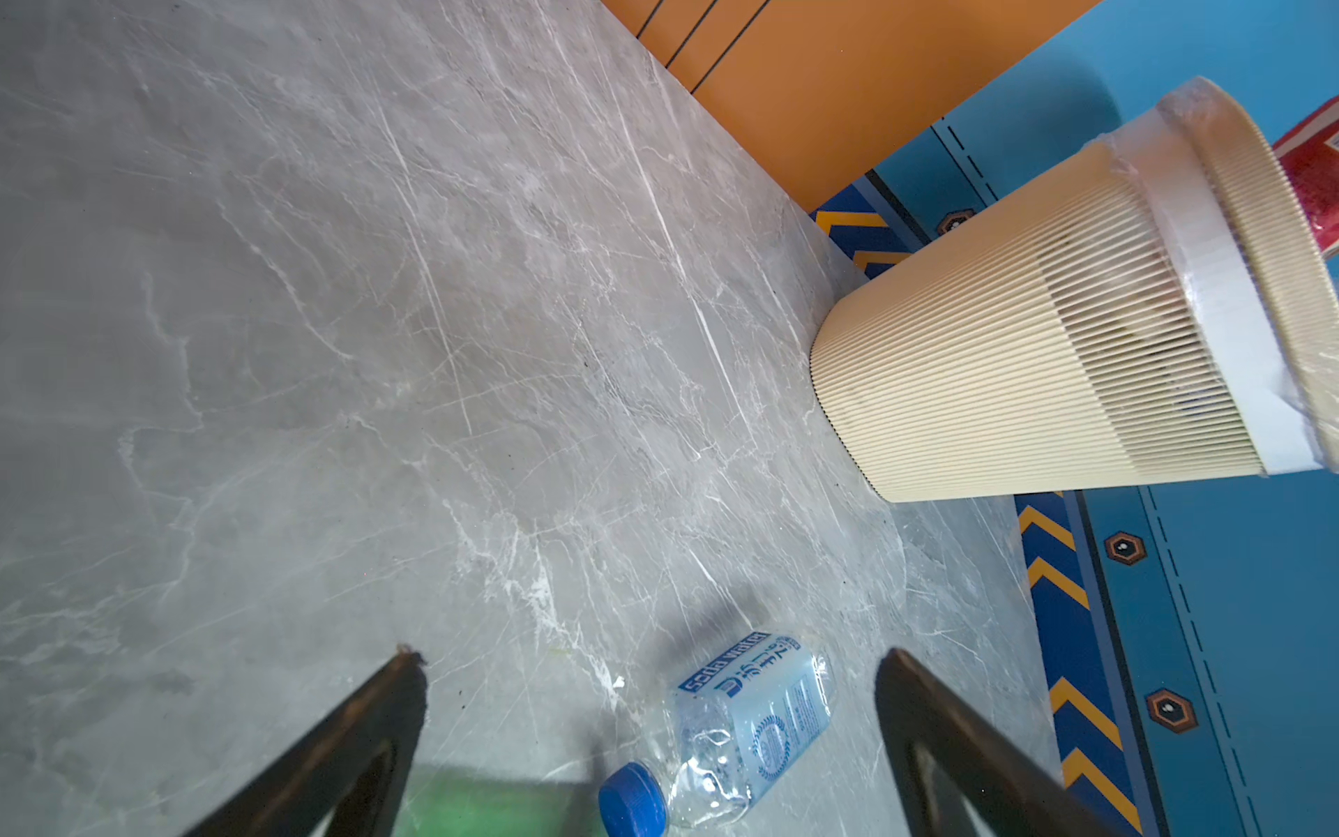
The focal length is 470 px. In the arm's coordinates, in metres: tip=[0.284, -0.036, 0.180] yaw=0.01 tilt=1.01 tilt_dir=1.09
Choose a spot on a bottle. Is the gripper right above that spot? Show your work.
Bottle: pixel (746, 713)
Where the gripper would land: (428, 643)
Offset right in the picture ≈ 0.153 m
Offset up in the picture ≈ -0.035 m
Picture right, in the arm's axes = (cos(yaw), sin(yaw)) = (cos(0.01), sin(0.01)) = (1.000, 0.010)
Picture up, in the arm's axes = (-sin(yaw), cos(yaw)) = (-0.010, 1.000)
Move = offset right × picture right + offset up × picture up = 0.153 × (1.000, 0.010) + (-0.035) × (-0.010, 1.000) = (0.153, -0.033) m
Target = tip + move = (0.284, -0.036) + (0.153, -0.033) = (0.437, -0.069) m
Distance to move = √(0.153² + (-0.033)²) = 0.157 m
Lined up (within 0.02 m)? 0.157 ≥ 0.02, so no
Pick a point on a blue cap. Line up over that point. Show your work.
Blue cap: pixel (630, 792)
Where the gripper would land: (428, 643)
Offset right in the picture ≈ 0.091 m
Offset up in the picture ≈ -0.062 m
Picture right, in the arm's axes = (cos(yaw), sin(yaw)) = (cos(0.01), sin(0.01)) = (1.000, 0.010)
Picture up, in the arm's axes = (-sin(yaw), cos(yaw)) = (-0.010, 1.000)
Move = offset right × picture right + offset up × picture up = 0.091 × (1.000, 0.010) + (-0.062) × (-0.010, 1.000) = (0.092, -0.061) m
Target = tip + move = (0.284, -0.036) + (0.092, -0.061) = (0.376, -0.097) m
Distance to move = √(0.092² + (-0.061)²) = 0.110 m
Lined up before the move (within 0.02 m)? 0.110 ≥ 0.02, so no
